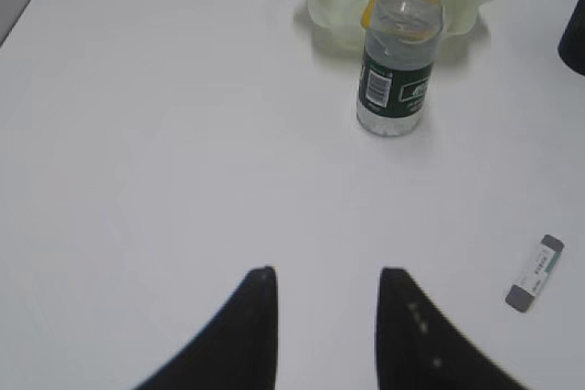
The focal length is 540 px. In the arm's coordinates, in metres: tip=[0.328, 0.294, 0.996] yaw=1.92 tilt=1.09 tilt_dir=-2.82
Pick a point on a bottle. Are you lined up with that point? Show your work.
Bottle: pixel (402, 39)
Going straight down, the gripper lands: below the image
Error right in the image ~ 0.068 m
Error up in the image ~ 0.283 m
Image right, in the arm's axes = (cos(yaw), sin(yaw)) = (cos(1.92), sin(1.92)) = (-0.342, 0.940)
Image up, in the arm's axes = (-sin(yaw), cos(yaw)) = (-0.940, -0.342)
Move = error right * image right + error up * image up = 0.068 * (-0.342, 0.940) + 0.283 * (-0.940, -0.342) = (-0.289, -0.033) m
Goal = tip + move = (0.328, 0.294) + (-0.289, -0.033) = (0.039, 0.261) m
Distance to move = sqrt((-0.289)**2 + (-0.033)**2) = 0.291 m
Lined up (within 0.02 m)? 0.291 >= 0.02, so no
